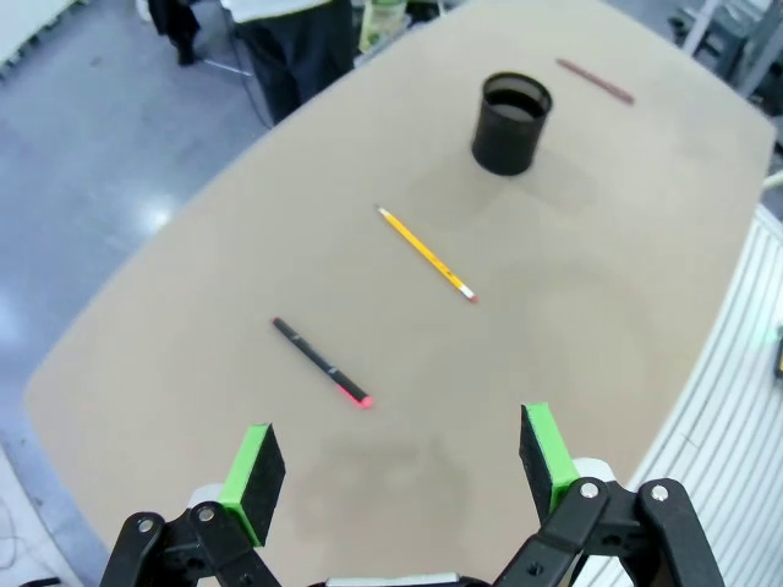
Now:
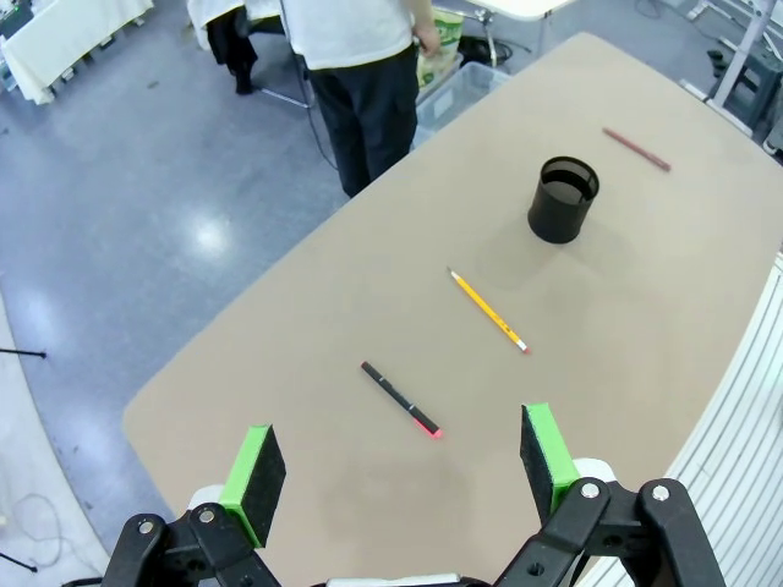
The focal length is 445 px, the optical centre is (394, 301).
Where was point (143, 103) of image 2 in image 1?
[86, 80]
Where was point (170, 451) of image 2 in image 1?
[69, 433]
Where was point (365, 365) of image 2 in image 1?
[276, 321]
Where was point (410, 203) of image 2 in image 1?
[333, 137]
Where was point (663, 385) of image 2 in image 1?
[641, 338]
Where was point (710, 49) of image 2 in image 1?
[670, 16]
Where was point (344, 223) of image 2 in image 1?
[258, 162]
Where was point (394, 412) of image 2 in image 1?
[313, 377]
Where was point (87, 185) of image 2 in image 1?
[29, 167]
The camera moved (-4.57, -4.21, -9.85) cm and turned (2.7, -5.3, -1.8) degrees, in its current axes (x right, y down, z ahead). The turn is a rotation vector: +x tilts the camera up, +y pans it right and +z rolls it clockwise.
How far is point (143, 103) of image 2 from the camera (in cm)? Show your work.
Match in image 1: (86, 80)
Lens distortion: too large to triangulate
Estimated depth ≈ 229.3 cm
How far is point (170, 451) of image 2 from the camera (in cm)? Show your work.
Match in image 1: (69, 433)
Lens distortion: too large to triangulate
Estimated depth ≈ 54.3 cm
